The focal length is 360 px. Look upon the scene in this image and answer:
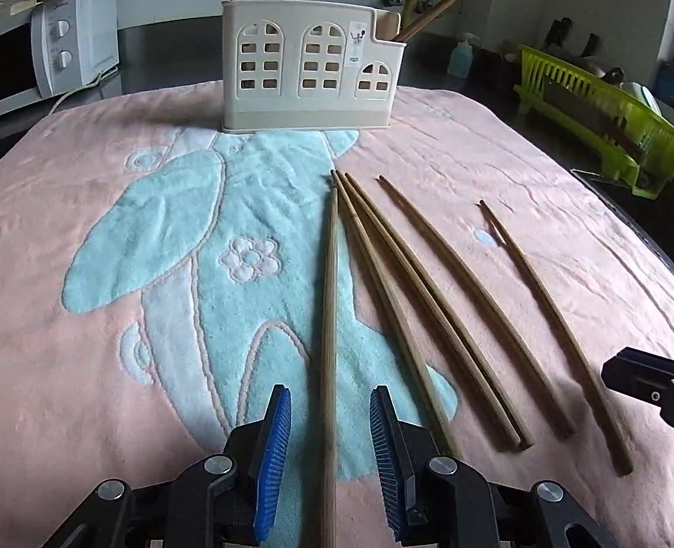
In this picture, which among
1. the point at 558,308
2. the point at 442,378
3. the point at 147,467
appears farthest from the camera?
the point at 558,308

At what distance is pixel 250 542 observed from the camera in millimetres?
60

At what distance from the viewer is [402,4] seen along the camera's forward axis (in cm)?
92.6

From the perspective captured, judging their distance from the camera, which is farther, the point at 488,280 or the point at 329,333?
the point at 488,280

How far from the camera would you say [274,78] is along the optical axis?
0.320m

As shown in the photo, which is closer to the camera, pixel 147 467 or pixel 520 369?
pixel 147 467

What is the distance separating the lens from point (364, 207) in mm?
254

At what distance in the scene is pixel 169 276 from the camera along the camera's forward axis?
190 millimetres

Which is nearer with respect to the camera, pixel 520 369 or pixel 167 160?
pixel 520 369

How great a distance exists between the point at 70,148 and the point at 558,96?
885mm

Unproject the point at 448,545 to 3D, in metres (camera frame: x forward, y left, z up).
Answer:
(0.049, -0.021, -0.048)

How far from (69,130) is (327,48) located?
35.2cm

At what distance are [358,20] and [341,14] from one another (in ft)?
0.063

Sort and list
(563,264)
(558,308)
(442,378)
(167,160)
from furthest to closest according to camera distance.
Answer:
(167,160), (563,264), (558,308), (442,378)

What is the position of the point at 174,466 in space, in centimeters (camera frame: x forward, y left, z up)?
(11.6, 6.4, -7.4)

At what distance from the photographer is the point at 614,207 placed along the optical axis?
43.4cm

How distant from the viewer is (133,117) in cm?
38.0

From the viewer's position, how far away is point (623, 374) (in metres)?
0.143

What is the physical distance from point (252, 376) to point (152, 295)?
7.6cm

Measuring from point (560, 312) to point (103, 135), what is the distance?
1.586ft

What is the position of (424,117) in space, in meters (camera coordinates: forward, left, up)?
(0.464, -0.123, 0.222)

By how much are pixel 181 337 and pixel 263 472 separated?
10.7 centimetres

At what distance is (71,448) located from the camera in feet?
0.357
